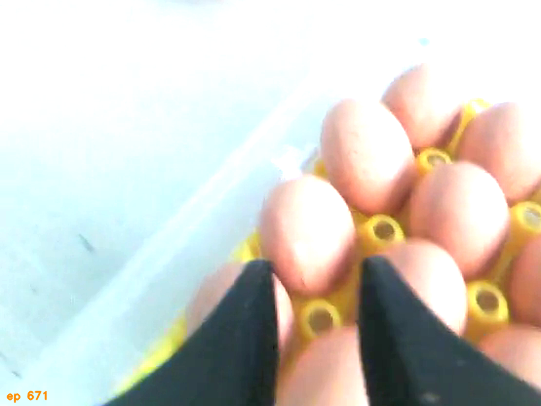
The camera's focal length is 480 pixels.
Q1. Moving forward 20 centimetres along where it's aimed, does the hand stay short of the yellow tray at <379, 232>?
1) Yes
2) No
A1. 2)

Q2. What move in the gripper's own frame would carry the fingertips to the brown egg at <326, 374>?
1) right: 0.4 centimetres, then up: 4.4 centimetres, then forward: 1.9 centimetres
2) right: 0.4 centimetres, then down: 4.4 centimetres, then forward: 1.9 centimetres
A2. 2)

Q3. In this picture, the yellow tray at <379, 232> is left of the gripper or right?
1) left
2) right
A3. 2)

